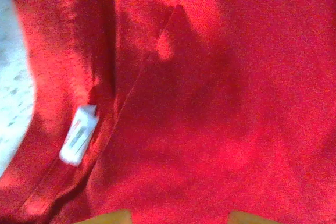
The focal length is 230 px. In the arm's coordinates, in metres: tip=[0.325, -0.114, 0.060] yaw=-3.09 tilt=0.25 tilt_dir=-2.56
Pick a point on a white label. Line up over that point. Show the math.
White label: at (78, 135)
Spot straight below the gripper: (163, 173)
Offset right in the picture ≈ -0.042 m
Offset up in the picture ≈ 0.029 m
Picture right, in the arm's axes = (cos(yaw), sin(yaw)) = (cos(-3.09), sin(-3.09)) = (-0.999, -0.052)
Picture up, in the arm's axes = (-sin(yaw), cos(yaw)) = (0.052, -0.999)
Move = offset right × picture right + offset up × picture up = -0.042 × (-0.999, -0.052) + 0.029 × (0.052, -0.999) = (0.043, -0.027) m
New position = tip + move = (0.325, -0.114) + (0.043, -0.027) = (0.368, -0.141) m
Length of the move = √(0.043² + (-0.027)²) = 0.051 m
Lined up already (within 0.02 m)? 0.051 ≥ 0.02, so no
